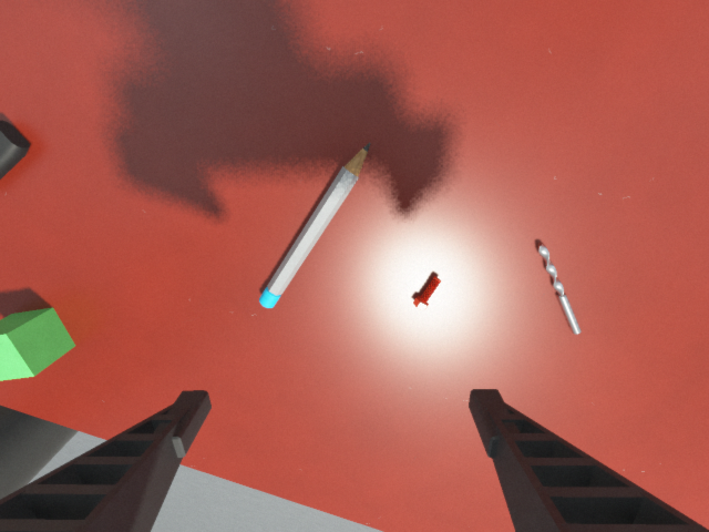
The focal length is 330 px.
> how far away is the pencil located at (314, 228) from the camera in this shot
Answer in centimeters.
It's 17.2 cm away.
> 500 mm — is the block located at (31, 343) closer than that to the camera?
Yes.
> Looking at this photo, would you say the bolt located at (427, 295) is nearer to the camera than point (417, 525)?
Yes.
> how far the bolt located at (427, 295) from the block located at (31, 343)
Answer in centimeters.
Around 23.2 cm.
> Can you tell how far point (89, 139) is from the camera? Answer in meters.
It's about 0.167 m away.
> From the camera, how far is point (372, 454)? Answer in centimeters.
Roughly 24.7 cm from the viewpoint.
